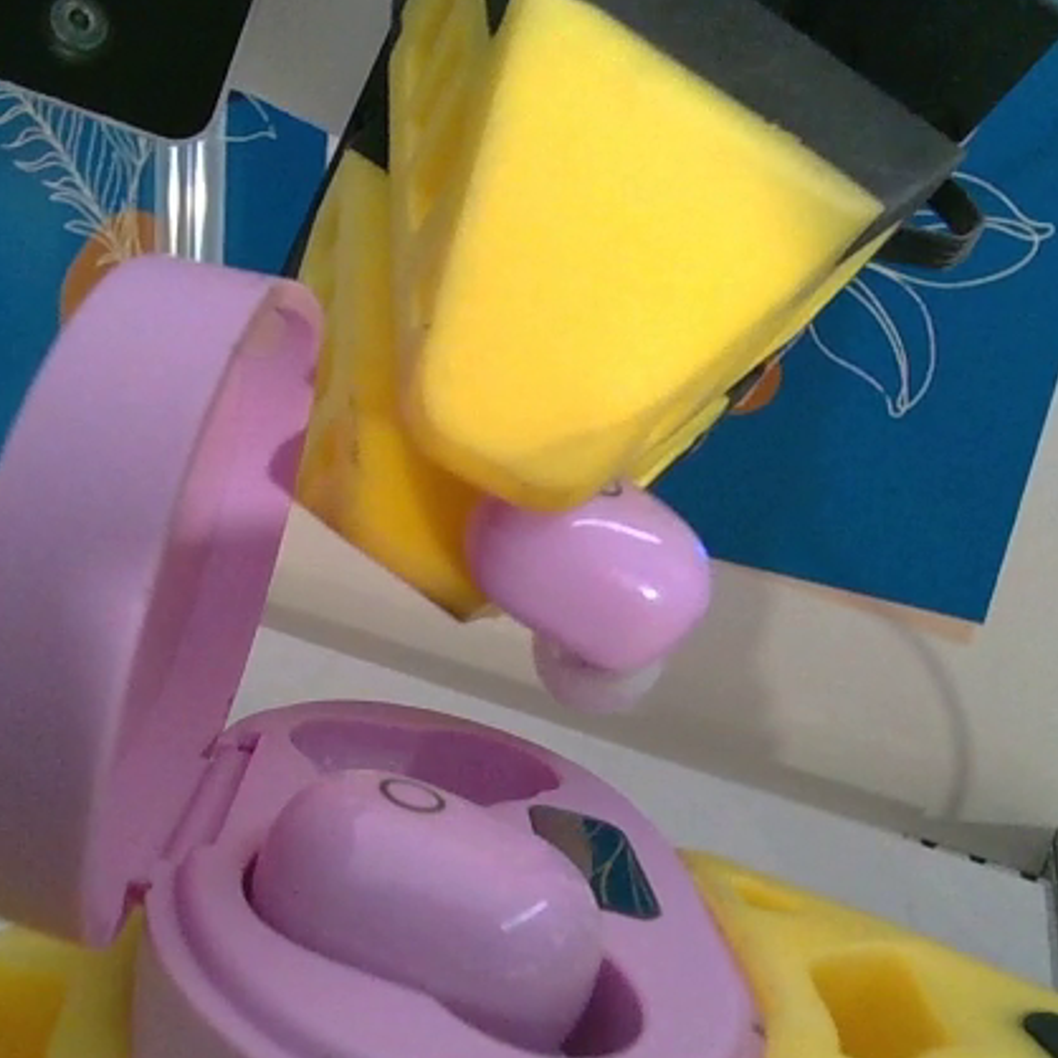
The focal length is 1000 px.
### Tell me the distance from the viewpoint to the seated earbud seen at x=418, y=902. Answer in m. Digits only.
0.068

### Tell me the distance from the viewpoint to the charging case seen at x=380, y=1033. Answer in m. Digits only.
0.062

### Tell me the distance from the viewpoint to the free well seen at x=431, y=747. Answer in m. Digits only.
0.100

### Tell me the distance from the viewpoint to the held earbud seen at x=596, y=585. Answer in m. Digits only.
0.080

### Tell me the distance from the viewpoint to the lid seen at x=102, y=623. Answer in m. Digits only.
0.062

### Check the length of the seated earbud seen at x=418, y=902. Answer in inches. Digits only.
1.0

